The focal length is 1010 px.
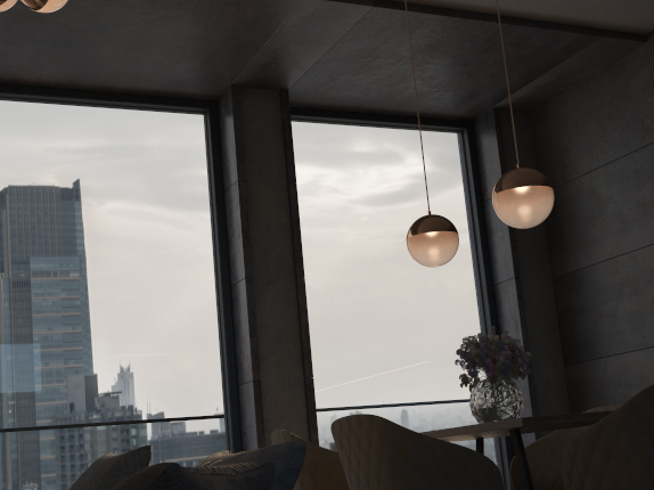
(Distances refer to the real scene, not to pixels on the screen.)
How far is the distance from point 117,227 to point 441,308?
2.22 m

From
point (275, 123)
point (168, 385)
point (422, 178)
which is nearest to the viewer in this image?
point (168, 385)

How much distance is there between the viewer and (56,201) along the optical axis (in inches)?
230

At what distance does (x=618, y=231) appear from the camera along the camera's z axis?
6.28m

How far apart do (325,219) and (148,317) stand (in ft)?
4.44

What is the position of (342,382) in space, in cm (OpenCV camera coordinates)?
(10, 87, 632)

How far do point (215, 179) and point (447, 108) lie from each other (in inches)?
68.3

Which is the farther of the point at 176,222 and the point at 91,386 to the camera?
the point at 176,222

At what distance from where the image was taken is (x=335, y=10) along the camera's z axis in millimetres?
5298

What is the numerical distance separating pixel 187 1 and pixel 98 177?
54.7 inches

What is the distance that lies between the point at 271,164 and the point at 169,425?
1.68m

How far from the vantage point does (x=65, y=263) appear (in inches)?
227

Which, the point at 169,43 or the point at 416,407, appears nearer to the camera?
the point at 169,43

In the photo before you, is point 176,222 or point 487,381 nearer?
point 487,381

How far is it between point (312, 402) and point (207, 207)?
1.37 meters

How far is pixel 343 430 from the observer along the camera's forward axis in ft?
11.3

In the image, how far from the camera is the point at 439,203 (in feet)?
22.8

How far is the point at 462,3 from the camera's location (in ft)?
17.9

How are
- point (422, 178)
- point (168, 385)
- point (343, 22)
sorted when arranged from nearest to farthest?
point (343, 22), point (168, 385), point (422, 178)

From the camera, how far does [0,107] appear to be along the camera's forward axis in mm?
5831

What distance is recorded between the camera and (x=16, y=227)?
18.7 feet

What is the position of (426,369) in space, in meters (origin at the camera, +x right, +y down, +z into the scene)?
(0.66, 0.82, 6.59)

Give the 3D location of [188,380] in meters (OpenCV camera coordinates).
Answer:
(-0.81, 0.79, 5.90)
